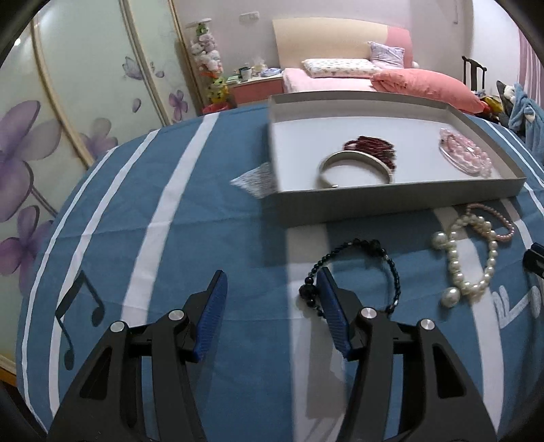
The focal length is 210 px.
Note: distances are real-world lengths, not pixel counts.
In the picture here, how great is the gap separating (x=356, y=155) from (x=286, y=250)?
0.118 meters

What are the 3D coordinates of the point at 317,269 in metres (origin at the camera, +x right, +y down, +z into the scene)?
(0.029, 0.031, 0.130)

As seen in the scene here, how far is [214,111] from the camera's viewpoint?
5.469ft

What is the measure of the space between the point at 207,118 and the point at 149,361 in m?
0.366

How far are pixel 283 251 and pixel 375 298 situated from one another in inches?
2.74

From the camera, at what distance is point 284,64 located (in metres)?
1.625

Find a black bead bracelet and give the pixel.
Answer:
[371, 244]

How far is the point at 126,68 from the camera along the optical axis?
30.23 inches

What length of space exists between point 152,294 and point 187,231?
0.061 metres

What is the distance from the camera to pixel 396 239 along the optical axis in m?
0.134

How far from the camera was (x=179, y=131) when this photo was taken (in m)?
0.320

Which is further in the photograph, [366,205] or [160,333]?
[366,205]

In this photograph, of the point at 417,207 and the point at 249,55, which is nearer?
the point at 417,207

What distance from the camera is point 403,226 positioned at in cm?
13.9

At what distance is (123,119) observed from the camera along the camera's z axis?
0.847 metres

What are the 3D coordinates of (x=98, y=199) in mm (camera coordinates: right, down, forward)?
(-263, -33, 237)

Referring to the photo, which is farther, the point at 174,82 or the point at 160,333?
the point at 174,82

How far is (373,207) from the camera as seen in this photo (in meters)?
0.138

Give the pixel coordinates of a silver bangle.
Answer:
(357, 163)
